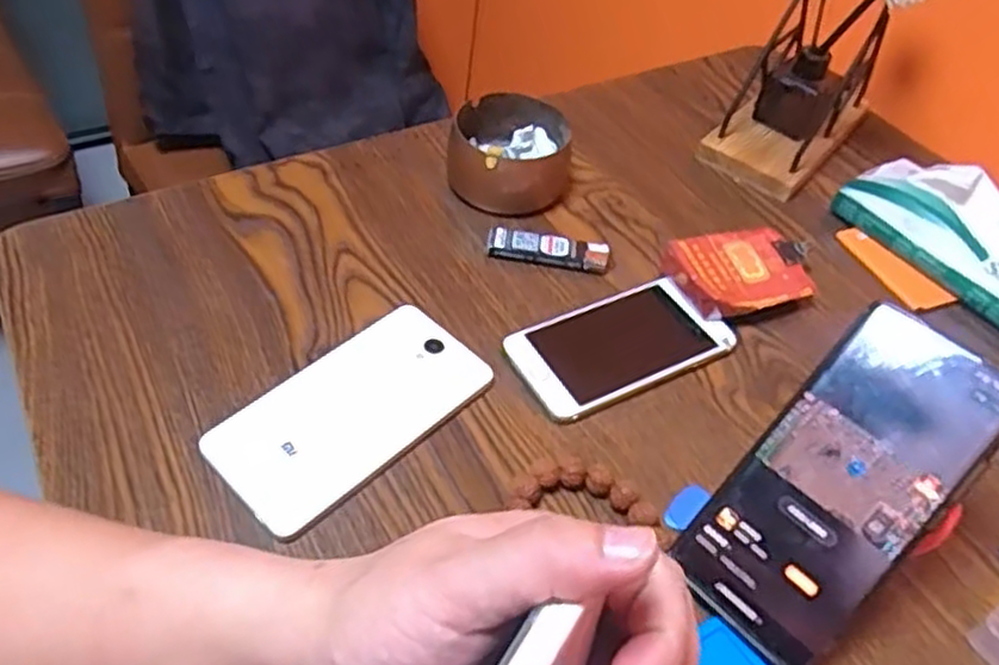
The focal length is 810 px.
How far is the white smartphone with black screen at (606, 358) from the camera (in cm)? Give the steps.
Edges: (538, 402), (724, 321)
Physical span parallel to the image plane: about 12.3 cm
Span in pixels = sqrt((724 - 538)^2 + (402 - 321)^2) = 203 px
Distance from the camera = focal length * physical span / span in pixels = 810 * 12.3 / 203 = 49.1 cm
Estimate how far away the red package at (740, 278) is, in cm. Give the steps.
Edges: (667, 274), (800, 247)
Physical span parallel to the image plane: about 8.9 cm
Span in pixels = sqrt((800 - 667)^2 + (274 - 247)^2) = 136 px
Distance from the camera = focal length * physical span / span in pixels = 810 * 8.9 / 136 = 53.0 cm
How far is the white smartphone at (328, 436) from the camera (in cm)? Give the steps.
Edges: (236, 496), (448, 332)
Physical span parallel to the image plane: about 14.5 cm
Span in pixels = sqrt((448 - 236)^2 + (496 - 332)^2) = 268 px
Distance from the camera = focal length * physical span / span in pixels = 810 * 14.5 / 268 = 43.8 cm
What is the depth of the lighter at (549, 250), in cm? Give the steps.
Edges: (487, 239), (611, 260)
Physical span parallel to the image plane: about 8.4 cm
Span in pixels = sqrt((611 - 487)^2 + (260 - 239)^2) = 126 px
Distance from the camera = focal length * physical span / span in pixels = 810 * 8.4 / 126 = 54.0 cm
